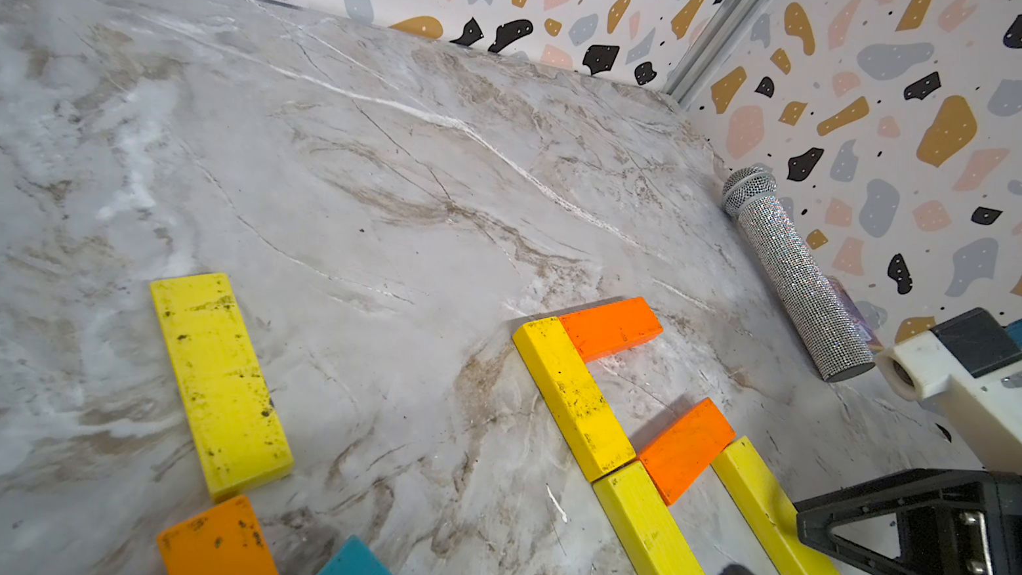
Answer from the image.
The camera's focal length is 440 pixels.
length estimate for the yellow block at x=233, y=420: 9.0 centimetres
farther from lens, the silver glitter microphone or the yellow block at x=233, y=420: The silver glitter microphone
